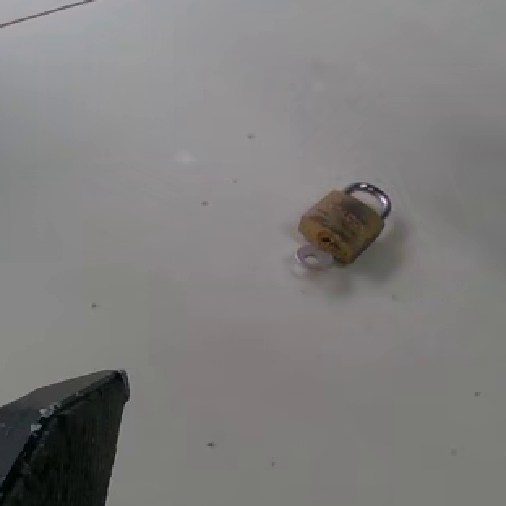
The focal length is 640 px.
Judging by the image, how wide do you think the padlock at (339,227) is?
Looks like 2.4 cm.
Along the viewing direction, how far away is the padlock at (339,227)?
Roughly 22.5 cm.
